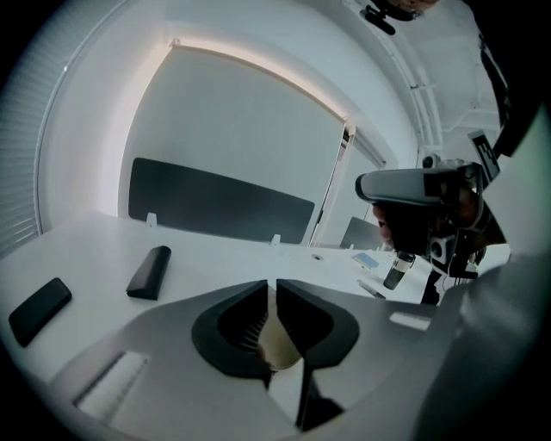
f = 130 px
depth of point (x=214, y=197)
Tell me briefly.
The camera is separated from point (x=214, y=197) by 46.1 cm.
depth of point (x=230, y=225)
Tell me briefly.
The camera is separated from point (x=230, y=225) by 51.8 cm.
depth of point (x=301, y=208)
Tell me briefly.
The camera is separated from point (x=301, y=208) by 61.0 cm.
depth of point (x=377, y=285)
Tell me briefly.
The camera is separated from point (x=377, y=285) by 45.9 cm.
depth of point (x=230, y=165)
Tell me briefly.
The camera is separated from point (x=230, y=165) by 60.4 cm.
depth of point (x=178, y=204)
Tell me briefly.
The camera is separated from point (x=178, y=204) by 42.0 cm.
